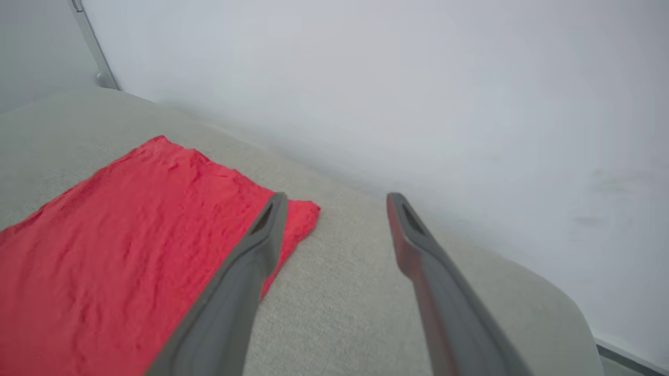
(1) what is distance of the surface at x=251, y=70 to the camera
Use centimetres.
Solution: Close to 59.3 cm.
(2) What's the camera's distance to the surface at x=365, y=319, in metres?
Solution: It's about 0.288 m away.
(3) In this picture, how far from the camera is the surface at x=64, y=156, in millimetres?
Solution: Roughly 397 mm from the viewpoint.
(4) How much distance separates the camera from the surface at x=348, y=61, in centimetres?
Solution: The surface at x=348, y=61 sits about 48.0 cm away.
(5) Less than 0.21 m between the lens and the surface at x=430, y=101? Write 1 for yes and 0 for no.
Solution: 0
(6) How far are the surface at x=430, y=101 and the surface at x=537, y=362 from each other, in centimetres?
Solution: They're about 40.3 cm apart.
